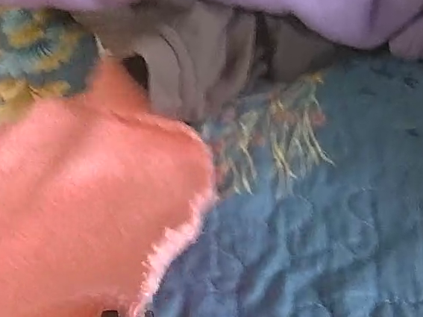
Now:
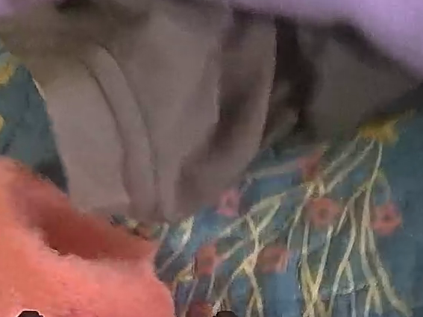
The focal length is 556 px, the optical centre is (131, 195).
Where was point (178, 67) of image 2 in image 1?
[207, 35]
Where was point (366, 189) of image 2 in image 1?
[306, 106]
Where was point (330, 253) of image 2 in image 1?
[287, 137]
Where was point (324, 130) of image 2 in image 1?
[281, 76]
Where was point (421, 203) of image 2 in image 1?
[337, 111]
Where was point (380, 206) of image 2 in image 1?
[314, 113]
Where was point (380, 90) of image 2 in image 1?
[311, 51]
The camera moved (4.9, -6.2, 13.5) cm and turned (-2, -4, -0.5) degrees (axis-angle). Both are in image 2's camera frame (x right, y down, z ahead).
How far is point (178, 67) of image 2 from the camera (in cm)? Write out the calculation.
Same point in image 1: (207, 35)
Lens distortion: too large to triangulate
Depth by eye ≈ 14.6 cm
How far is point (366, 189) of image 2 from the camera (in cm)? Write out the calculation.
Same point in image 1: (306, 106)
Lens distortion: too large to triangulate
Depth by eye ≈ 17.3 cm
